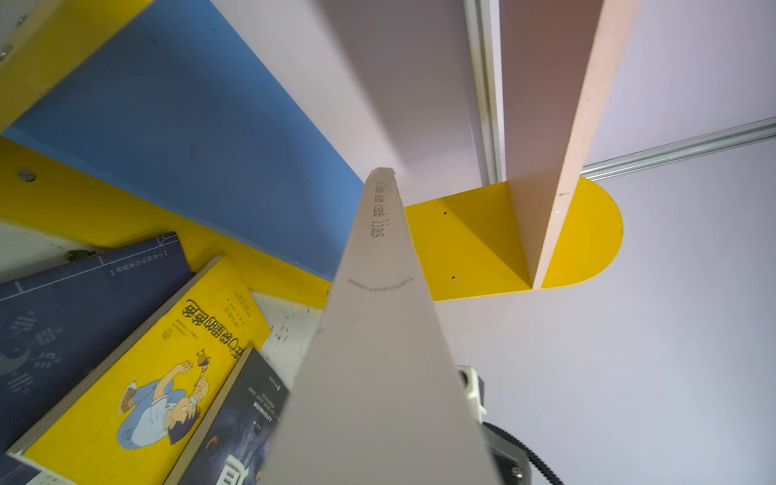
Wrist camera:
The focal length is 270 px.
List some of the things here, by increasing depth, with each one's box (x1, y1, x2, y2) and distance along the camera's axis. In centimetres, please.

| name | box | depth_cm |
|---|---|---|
| yellow and blue shelf | [0, 0, 622, 308] | 17.8 |
| yellow book | [7, 257, 270, 485] | 24.3 |
| dark blue book | [164, 349, 289, 485] | 32.8 |

